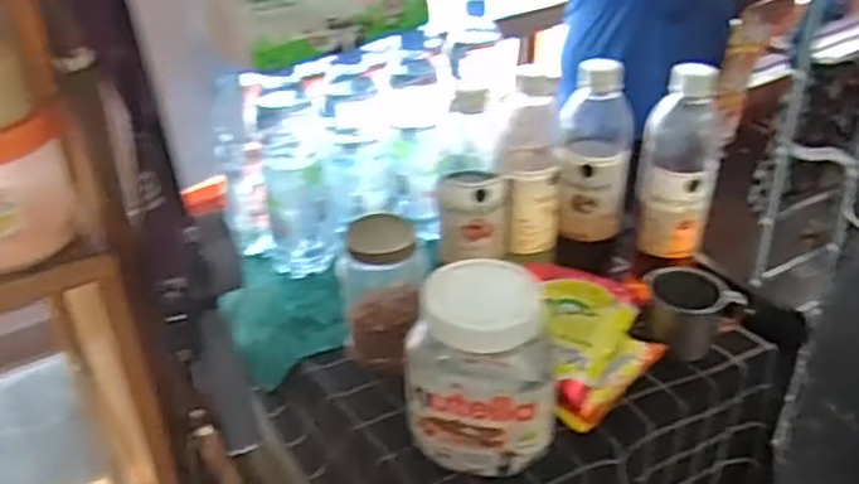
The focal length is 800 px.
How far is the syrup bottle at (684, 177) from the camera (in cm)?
76.6
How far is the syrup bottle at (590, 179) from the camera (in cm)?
77.3
